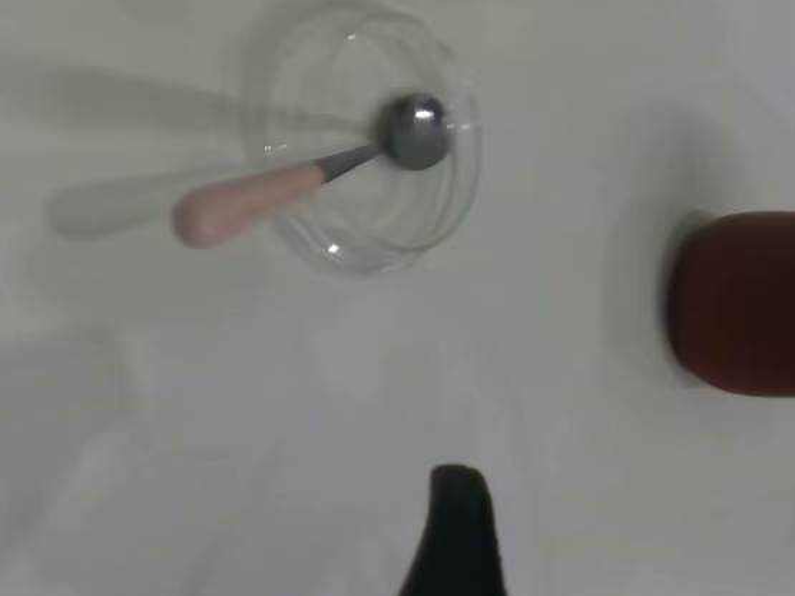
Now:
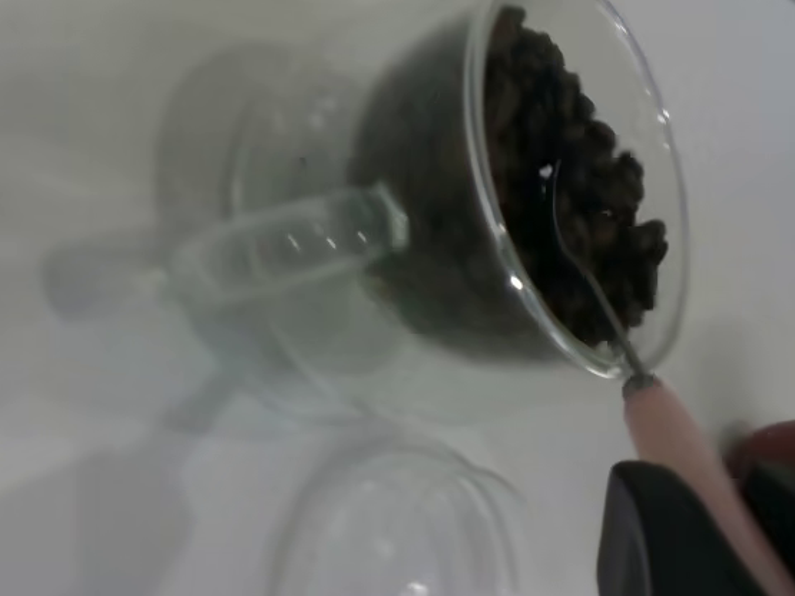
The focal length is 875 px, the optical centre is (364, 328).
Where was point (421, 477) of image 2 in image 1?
[397, 65]
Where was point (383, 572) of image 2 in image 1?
[347, 112]
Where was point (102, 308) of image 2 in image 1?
out of view
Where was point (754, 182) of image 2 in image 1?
[789, 34]
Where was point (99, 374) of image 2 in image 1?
out of view
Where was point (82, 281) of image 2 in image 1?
out of view
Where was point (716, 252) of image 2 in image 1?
[730, 66]
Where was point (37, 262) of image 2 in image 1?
out of view
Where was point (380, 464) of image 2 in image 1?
[364, 33]
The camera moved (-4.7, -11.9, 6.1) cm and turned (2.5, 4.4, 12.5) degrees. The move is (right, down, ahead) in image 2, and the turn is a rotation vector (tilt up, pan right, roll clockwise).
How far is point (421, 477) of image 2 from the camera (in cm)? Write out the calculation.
Same point in image 1: (397, 65)
Lens distortion: small
Without the rotation = (397, 65) rotated by (-2.5, -4.4, -12.5) degrees = (277, 112)
Shift in y = 112 - 477 = -365 px
Pixels from centre = 112 - 328 = -216 px
Depth = (focal length · move down - pixels from centre · move ahead) / shift = (875 · (-11.9) - (-216) · 6.1) / (-365) = (-10412.5 - (-1317.6)) / (-365) = -9094.9 / (-365) = 24.9 cm
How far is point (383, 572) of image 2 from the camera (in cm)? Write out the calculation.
Same point in image 1: (347, 112)
Lens distortion: small
Without the rotation = (347, 112) rotated by (-2.5, -4.4, -12.5) degrees = (238, 167)
Shift in y = 167 - 572 = -405 px
Pixels from centre = 167 - 328 = -161 px
Depth = (focal length · move down - pixels from centre · move ahead) / shift = (875 · (-11.9) - (-161) · 6.1) / (-405) = (-10412.5 - (-982.1)) / (-405) = -9430.4 / (-405) = 23.3 cm
